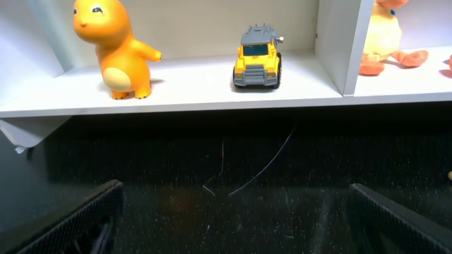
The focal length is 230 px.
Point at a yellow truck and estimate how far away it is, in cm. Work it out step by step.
Location: (258, 57)
Opposite edges: (256, 86), (260, 25)
Size in the image = √((260 - 256)² + (86 - 25)²) = 61 px
True size ≈ 8.2 cm
Depth = focal length · true size / size in the image = 230 · 8.2 / 61 = 30.9 cm
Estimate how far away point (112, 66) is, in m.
0.31
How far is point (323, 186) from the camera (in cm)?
28.6
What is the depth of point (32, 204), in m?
0.32
